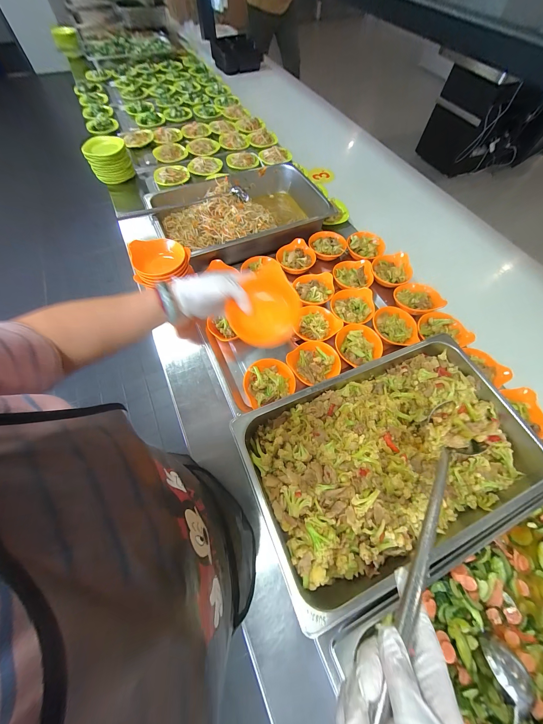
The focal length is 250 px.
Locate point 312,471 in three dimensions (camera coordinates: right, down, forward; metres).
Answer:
(0.071, 0.191, 0.437)

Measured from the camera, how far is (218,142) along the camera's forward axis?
101.2cm

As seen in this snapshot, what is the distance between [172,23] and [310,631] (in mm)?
2296

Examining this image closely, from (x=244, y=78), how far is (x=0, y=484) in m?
1.854

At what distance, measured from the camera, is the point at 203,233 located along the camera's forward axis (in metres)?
0.736

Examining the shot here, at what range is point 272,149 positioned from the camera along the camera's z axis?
3.271 feet

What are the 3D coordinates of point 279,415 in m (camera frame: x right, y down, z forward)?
(0.016, 0.109, 0.509)

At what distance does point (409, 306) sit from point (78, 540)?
0.757m

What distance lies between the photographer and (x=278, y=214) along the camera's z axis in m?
0.888

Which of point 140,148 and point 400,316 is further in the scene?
point 140,148

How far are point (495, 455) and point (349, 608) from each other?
1.311 feet

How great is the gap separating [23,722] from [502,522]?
23.65 inches

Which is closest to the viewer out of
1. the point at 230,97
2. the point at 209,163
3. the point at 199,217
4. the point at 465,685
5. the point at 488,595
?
the point at 465,685

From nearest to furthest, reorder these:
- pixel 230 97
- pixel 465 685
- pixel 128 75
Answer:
pixel 465 685
pixel 230 97
pixel 128 75

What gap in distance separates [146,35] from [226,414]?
1857 millimetres

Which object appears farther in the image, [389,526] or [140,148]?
[140,148]

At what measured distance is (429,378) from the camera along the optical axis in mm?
557

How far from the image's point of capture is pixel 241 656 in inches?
36.72

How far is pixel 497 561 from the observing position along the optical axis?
0.429 metres

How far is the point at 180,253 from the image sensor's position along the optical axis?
1.928 ft

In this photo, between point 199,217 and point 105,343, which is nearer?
point 105,343

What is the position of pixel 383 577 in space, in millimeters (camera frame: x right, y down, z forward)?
(168, 323, 377)

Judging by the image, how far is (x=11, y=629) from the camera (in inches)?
4.79
